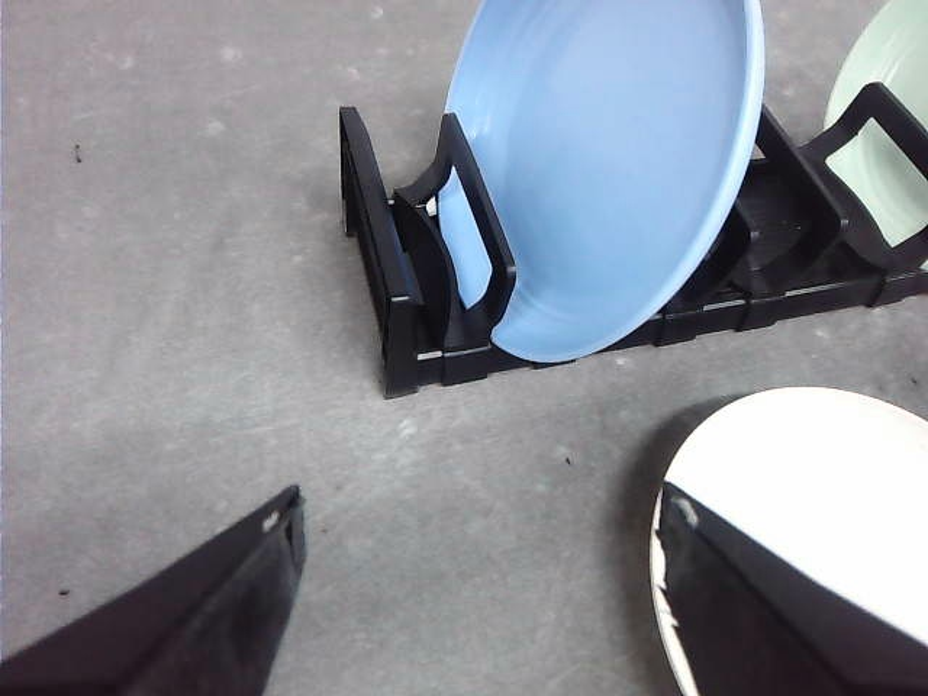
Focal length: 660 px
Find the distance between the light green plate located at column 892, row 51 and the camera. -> Roughly 42.0 centimetres.
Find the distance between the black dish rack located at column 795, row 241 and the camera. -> Roughly 38.0 centimetres.
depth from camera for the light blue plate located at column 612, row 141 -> Roughly 29.7 centimetres.
